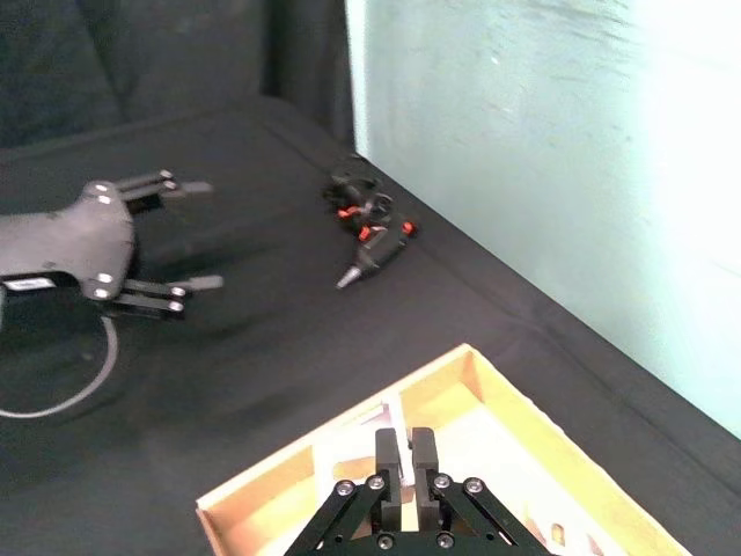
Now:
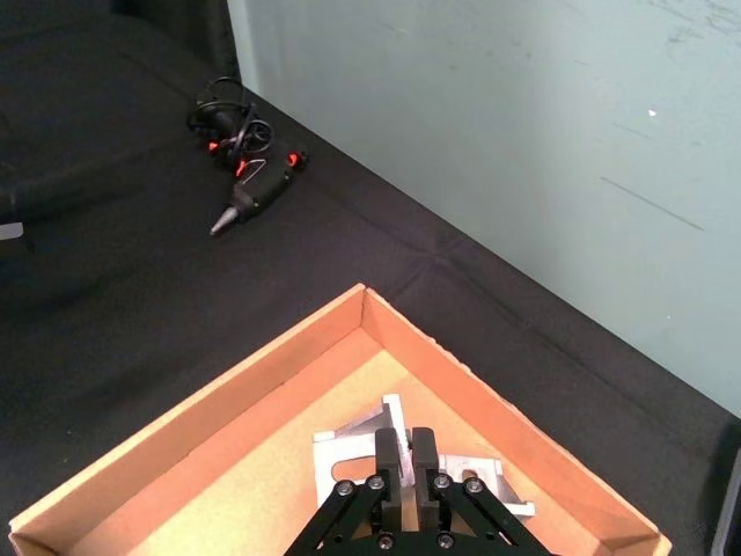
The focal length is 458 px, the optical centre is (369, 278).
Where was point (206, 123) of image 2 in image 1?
[336, 193]
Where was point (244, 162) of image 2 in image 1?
[367, 228]
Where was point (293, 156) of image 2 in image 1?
[408, 225]
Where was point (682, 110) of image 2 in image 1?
out of view
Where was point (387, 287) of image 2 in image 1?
[487, 348]
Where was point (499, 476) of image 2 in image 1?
[586, 533]
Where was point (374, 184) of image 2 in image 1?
[477, 253]
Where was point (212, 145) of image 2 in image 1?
[341, 212]
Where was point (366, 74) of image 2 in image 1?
[468, 146]
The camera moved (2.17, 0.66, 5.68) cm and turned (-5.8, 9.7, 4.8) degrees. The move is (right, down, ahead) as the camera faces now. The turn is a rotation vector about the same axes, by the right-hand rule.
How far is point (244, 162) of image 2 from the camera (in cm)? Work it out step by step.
Match in image 1: (367, 228)
Lens distortion: small
Corrected for the turn = (367, 228) rotated by (5.8, -9.7, -4.8) degrees = (282, 183)
Shift in x = 282 − 244 = 38 px
Pixels from centre = 282 − 369 = -87 px
Depth = (focal length × move right − pixels from centre × move ahead) ÷ shift = (458 × 2.17 − (-87) × 5.68) ÷ 38 = (993.86 − (-494.16)) ÷ 38 = 1488.02 ÷ 38 = 39.2 cm
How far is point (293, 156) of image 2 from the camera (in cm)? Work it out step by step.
Match in image 1: (408, 225)
Lens distortion: small
Corrected for the turn = (408, 225) rotated by (5.8, -9.7, -4.8) degrees = (324, 177)
Shift in x = 324 − 293 = 31 px
Pixels from centre = 324 − 369 = -45 px
Depth = (focal length × move right − pixels from centre × move ahead) ÷ shift = (458 × 2.17 − (-45) × 5.68) ÷ 31 = (993.86 − (-255.6)) ÷ 31 = 1249.46 ÷ 31 = 40.3 cm
